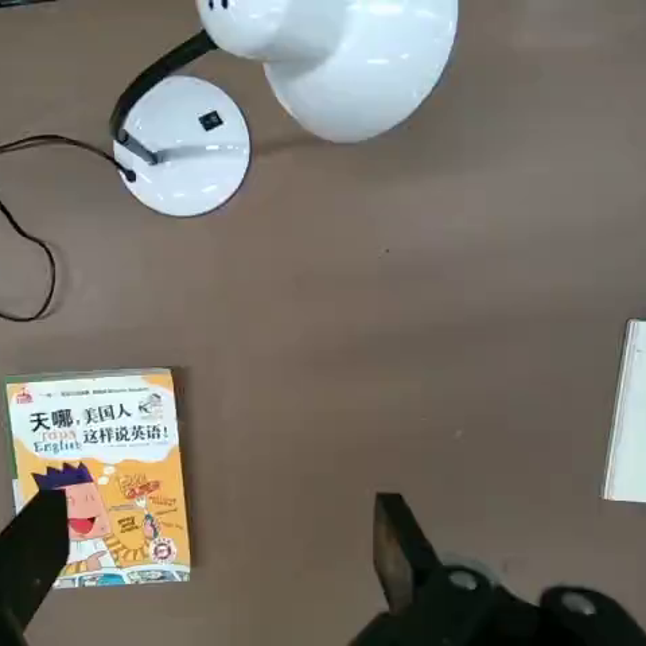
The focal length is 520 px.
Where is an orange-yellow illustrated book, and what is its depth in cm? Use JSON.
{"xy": [92, 434], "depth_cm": 54.5}
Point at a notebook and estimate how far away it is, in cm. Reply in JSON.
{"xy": [642, 474], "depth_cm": 60.2}
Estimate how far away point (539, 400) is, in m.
0.59
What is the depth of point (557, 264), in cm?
57.3
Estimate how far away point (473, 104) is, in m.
0.55
